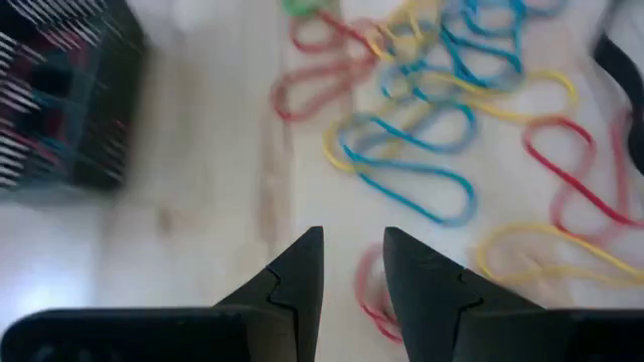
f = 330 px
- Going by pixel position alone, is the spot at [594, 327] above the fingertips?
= nope
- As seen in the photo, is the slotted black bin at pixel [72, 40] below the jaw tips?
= nope
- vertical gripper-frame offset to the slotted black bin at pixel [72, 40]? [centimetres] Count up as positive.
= +7.5
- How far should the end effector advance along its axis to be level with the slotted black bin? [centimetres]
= 17.5
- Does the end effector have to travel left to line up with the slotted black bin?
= yep
